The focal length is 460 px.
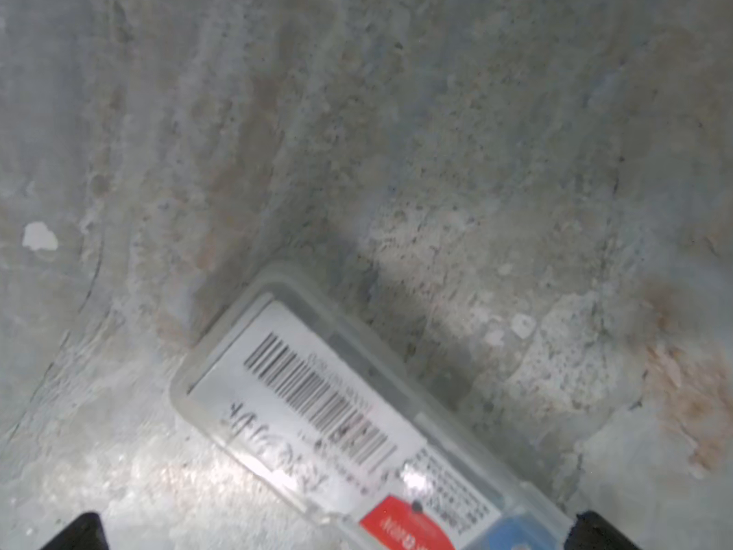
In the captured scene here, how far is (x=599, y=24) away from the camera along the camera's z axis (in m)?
0.110

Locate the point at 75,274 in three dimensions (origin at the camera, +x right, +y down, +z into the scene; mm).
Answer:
(-74, 0, 110)

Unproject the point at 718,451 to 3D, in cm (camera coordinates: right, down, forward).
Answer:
(9.7, 4.6, 13.8)

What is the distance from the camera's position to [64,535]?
82 mm

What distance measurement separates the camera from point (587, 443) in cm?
13.4

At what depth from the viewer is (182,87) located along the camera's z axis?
0.338 ft

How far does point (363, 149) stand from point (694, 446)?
4.69 inches

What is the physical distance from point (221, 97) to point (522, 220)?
0.077 m

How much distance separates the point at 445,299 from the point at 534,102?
4.8 centimetres

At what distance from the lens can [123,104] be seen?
102mm

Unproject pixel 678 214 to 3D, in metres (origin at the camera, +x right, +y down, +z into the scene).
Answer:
(0.076, -0.014, 0.121)

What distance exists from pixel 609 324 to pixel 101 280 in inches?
5.16

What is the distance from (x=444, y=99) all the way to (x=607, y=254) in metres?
0.055

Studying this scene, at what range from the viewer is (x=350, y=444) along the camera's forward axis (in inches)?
4.25

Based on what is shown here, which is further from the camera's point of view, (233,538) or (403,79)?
(233,538)

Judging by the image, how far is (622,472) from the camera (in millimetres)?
137

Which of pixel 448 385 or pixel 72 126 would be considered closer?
pixel 72 126

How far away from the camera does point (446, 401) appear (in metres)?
0.128

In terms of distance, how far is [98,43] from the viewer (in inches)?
3.88

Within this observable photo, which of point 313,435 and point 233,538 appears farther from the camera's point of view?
point 233,538

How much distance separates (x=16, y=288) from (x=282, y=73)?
0.084 metres
